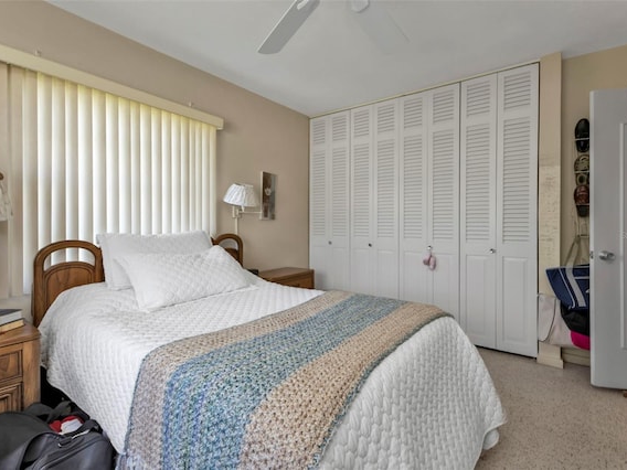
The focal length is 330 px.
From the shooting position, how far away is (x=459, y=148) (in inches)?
122

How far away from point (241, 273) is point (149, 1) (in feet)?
5.91

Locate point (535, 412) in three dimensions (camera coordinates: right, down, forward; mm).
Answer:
(1368, 1093, 2067)

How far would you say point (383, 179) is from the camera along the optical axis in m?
3.58

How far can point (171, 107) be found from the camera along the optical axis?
2.53 meters

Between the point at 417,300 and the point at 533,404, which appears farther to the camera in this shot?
the point at 417,300

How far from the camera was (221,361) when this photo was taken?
1.13 m

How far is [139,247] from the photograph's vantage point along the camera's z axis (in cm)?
216

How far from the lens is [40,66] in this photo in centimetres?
187

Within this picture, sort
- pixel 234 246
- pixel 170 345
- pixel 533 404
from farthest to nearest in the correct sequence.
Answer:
pixel 234 246, pixel 533 404, pixel 170 345

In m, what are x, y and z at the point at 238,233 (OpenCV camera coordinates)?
(-0.74, -0.02, 3.24)

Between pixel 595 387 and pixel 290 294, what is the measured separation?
225 centimetres

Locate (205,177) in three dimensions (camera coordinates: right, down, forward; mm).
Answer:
(-953, -510, 2892)

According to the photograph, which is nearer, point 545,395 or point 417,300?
point 545,395

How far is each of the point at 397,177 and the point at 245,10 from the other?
2.08 meters

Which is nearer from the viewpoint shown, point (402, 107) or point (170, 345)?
point (170, 345)

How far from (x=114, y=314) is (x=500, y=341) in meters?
3.01

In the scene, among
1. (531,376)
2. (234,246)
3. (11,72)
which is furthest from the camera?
(234,246)

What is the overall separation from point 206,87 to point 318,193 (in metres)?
1.75

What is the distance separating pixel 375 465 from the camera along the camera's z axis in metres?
0.92

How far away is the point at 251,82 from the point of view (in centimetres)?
313

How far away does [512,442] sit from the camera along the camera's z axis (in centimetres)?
178

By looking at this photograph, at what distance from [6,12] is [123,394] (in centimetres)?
221
